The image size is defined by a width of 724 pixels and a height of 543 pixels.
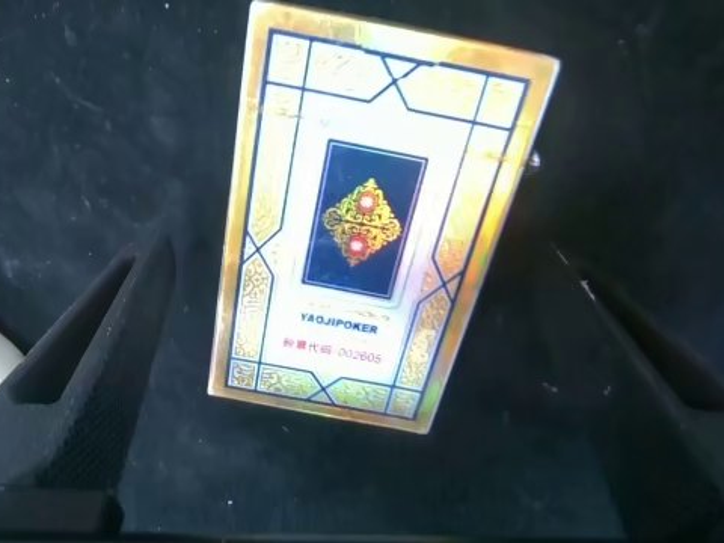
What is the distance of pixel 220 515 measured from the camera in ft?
0.56

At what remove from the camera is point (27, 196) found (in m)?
0.12

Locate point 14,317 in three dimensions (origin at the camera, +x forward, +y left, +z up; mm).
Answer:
(137, 105, -14)

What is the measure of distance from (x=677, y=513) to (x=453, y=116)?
3.06 inches

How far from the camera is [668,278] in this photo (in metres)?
0.13

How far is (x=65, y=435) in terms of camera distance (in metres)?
0.07

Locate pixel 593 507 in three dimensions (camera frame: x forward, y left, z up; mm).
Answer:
(168, -76, -78)

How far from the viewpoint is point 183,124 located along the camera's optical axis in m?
0.12

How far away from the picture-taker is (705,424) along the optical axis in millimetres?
82

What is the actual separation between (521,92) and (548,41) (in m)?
0.02

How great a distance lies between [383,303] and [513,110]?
0.05 metres

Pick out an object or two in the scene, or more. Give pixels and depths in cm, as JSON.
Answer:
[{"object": "card box", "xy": [374, 214], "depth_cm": 10.8}]

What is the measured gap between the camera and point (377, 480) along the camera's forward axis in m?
0.16

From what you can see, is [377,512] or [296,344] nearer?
[296,344]

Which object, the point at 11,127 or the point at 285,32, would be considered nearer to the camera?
the point at 285,32

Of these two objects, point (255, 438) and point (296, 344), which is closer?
point (296, 344)

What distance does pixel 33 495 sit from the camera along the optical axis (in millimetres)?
58

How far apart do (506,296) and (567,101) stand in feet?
0.17
